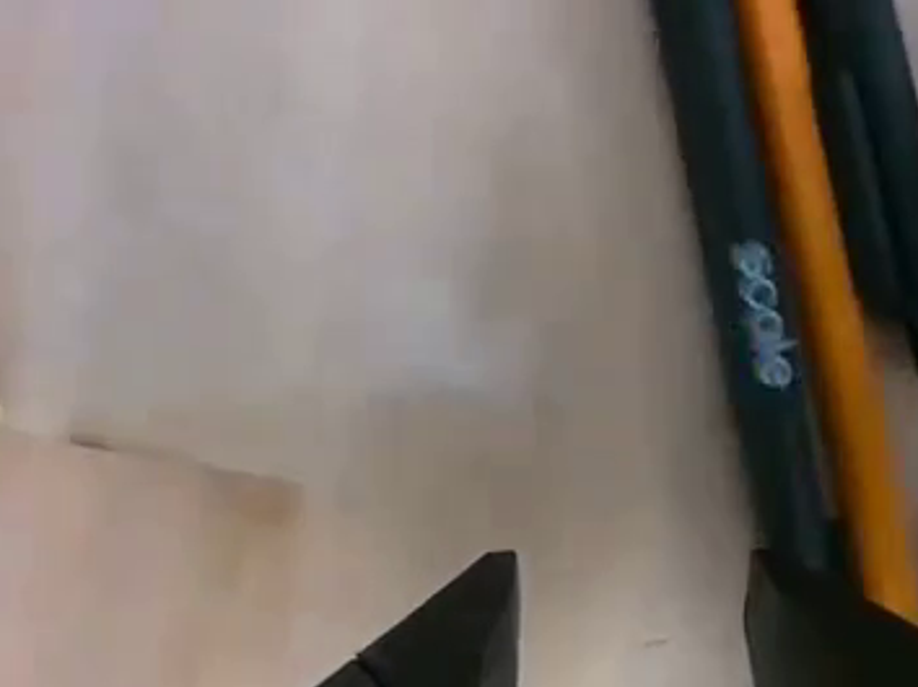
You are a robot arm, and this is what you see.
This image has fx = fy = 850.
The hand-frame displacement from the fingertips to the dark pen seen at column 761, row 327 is 1.6 centimetres right, 3.2 centimetres up and 1.9 centimetres forward.
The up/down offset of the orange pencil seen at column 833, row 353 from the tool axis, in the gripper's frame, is 2.8 centimetres up.
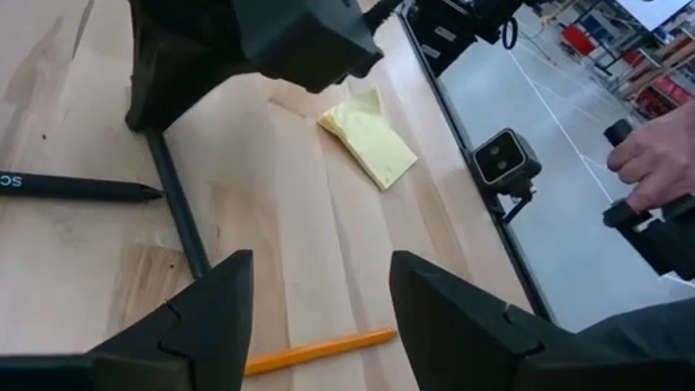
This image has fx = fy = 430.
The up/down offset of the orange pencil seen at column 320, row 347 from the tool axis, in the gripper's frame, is 9.1 centimetres down.
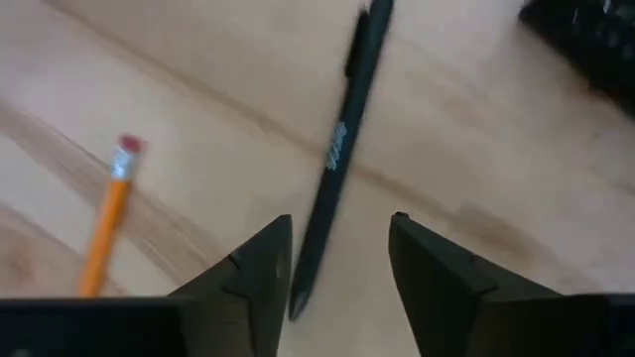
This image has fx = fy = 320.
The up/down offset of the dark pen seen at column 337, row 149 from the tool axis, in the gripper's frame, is 1.8 centimetres up.
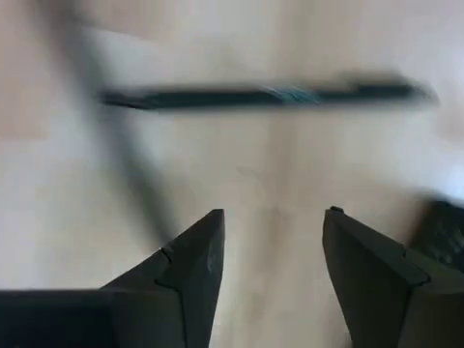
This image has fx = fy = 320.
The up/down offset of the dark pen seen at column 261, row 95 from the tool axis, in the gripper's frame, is 3.9 centimetres up.
